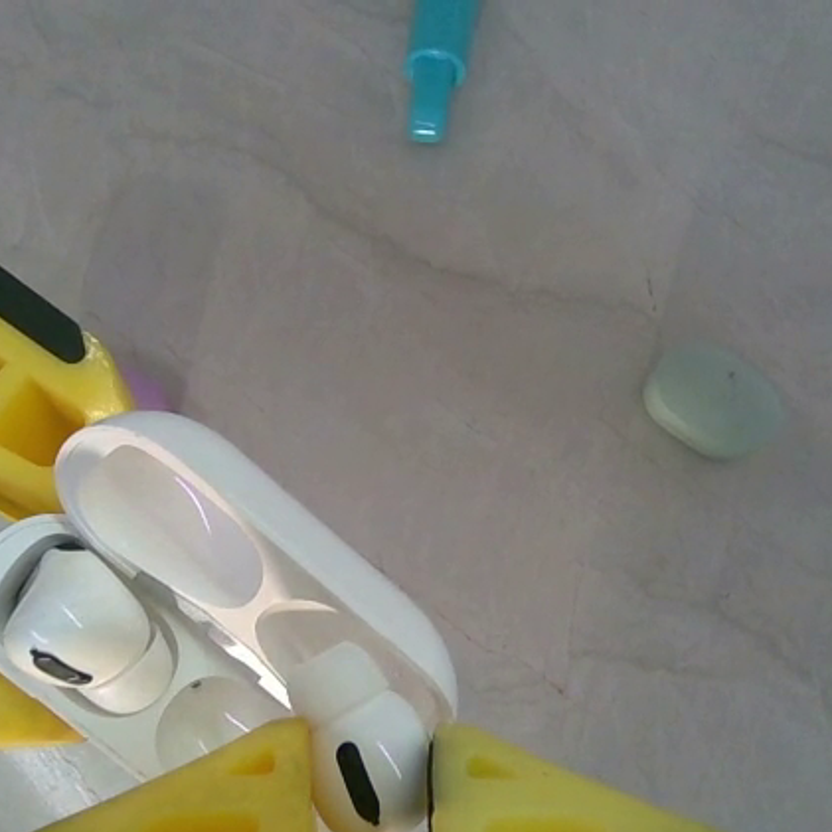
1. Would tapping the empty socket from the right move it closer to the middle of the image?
no
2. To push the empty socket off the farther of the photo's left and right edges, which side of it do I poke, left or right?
left
